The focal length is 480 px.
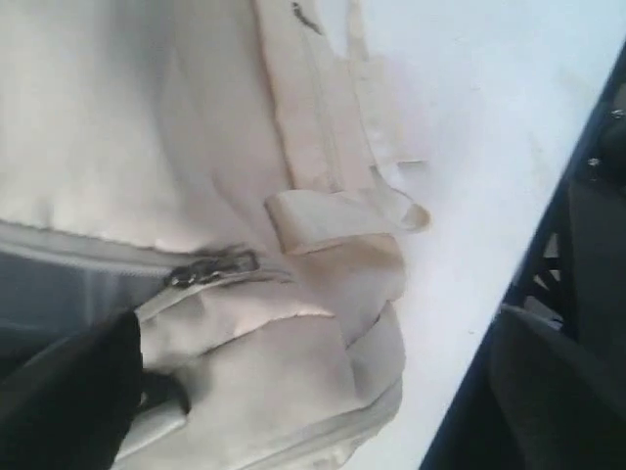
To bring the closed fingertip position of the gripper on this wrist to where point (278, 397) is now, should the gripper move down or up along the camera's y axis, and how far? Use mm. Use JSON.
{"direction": "down", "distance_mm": 48}

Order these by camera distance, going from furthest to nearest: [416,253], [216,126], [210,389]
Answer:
1. [416,253]
2. [216,126]
3. [210,389]

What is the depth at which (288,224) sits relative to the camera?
32.0 cm

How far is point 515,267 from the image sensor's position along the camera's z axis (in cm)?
45.1

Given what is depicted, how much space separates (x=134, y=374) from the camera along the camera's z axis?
0.367 feet

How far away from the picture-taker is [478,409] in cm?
44.5

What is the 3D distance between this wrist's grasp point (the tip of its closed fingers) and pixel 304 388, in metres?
0.104

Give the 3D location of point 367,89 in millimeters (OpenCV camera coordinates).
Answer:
(50, -110, 431)

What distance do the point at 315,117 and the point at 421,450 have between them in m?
0.275

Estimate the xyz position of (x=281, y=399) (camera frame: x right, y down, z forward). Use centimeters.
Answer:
(-1.3, 8.0, 21.0)

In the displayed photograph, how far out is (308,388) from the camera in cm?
21.4

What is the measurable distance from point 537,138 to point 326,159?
0.251 metres

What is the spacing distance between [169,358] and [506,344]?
14.5 centimetres

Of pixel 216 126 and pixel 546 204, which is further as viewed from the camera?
pixel 546 204

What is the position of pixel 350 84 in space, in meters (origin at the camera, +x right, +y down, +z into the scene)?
(0.034, -0.111, 0.417)

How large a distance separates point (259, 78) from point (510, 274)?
285 mm

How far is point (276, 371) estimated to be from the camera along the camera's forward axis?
0.212 meters

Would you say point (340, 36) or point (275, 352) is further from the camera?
point (340, 36)

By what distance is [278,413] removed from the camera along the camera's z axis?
0.682ft

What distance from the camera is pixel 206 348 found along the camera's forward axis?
0.694ft

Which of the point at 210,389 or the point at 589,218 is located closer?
the point at 210,389

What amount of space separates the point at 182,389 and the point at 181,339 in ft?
0.069

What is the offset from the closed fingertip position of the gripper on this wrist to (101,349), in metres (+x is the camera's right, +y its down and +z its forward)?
(-0.044, -0.005, -0.023)

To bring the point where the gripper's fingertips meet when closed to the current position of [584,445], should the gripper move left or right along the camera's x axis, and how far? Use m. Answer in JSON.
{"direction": "right", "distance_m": 0.045}

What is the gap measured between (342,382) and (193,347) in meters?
0.070

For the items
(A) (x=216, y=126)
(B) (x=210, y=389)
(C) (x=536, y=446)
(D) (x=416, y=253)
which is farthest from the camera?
(D) (x=416, y=253)

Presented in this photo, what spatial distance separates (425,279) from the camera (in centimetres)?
42.3
